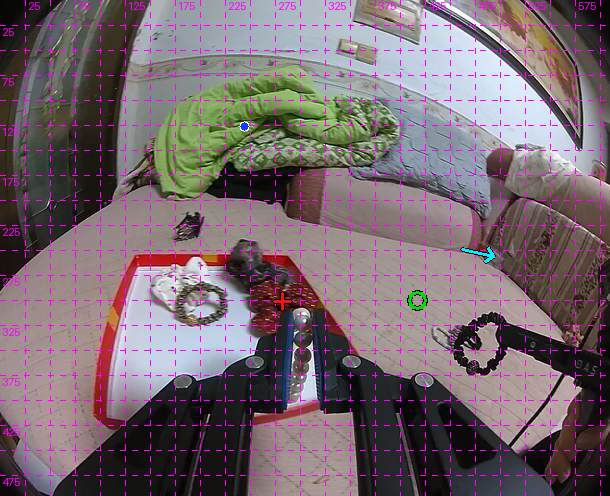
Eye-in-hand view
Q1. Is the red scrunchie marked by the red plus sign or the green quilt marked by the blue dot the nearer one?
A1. red scrunchie

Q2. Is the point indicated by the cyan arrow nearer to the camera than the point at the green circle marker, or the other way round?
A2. point at the green circle marker

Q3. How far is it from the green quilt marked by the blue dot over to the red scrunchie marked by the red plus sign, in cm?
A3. 61.3

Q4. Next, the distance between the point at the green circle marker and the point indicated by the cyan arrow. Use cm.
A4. 60.8

